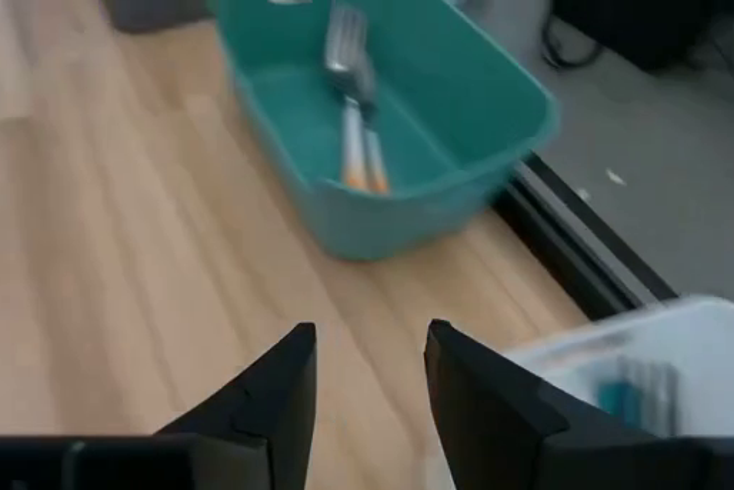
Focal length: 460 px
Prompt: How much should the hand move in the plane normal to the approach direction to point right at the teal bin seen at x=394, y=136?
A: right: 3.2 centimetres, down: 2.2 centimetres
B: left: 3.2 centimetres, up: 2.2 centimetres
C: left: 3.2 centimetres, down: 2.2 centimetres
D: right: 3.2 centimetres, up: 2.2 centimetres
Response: D

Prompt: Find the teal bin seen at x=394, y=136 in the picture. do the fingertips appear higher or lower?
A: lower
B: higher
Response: A

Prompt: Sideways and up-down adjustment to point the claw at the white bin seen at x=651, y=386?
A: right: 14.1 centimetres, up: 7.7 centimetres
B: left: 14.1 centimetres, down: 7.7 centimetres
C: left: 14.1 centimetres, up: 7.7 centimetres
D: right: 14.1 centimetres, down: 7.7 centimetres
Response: D

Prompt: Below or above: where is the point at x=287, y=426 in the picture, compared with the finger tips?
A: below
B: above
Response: A

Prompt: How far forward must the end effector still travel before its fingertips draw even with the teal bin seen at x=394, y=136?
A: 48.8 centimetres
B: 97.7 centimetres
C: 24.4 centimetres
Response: C

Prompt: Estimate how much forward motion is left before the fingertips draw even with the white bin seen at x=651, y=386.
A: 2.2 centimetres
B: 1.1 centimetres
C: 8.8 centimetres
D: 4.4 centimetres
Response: C

